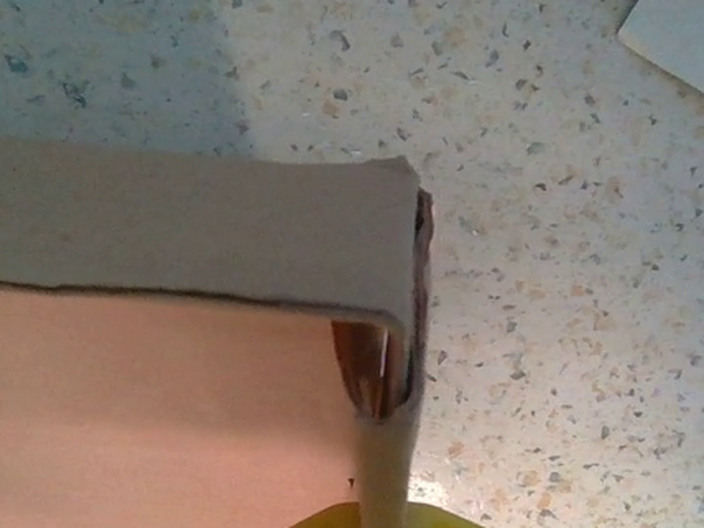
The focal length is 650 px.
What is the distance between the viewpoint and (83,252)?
0.066 m

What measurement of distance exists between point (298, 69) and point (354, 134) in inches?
0.66

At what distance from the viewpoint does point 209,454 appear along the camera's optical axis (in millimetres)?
136

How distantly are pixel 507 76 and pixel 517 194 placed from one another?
0.081ft

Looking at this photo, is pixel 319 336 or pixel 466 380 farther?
pixel 466 380

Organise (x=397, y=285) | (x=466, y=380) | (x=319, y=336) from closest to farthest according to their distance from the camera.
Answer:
(x=397, y=285)
(x=319, y=336)
(x=466, y=380)

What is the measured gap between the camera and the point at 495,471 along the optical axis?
14.8 cm

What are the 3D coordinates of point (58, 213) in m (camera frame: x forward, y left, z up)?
(0.076, 0.034, 0.006)

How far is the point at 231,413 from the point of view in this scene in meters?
0.132

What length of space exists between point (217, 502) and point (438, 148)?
0.091 meters

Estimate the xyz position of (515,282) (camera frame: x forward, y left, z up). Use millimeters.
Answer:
(142, -36, -4)

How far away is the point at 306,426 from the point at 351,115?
0.213ft

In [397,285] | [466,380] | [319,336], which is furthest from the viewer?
[466,380]

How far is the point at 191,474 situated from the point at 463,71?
10.3 centimetres

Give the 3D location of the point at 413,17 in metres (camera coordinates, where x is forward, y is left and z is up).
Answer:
(0.132, -0.013, 0.050)

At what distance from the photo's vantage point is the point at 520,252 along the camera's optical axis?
0.461 feet

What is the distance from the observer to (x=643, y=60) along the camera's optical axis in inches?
5.34

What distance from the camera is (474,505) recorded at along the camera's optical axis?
0.489 feet

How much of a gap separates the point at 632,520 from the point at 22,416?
0.467 ft

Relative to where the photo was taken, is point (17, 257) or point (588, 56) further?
point (588, 56)

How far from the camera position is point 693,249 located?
5.60 inches

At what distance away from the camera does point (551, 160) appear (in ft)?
0.452

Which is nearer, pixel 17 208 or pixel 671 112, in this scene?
pixel 17 208
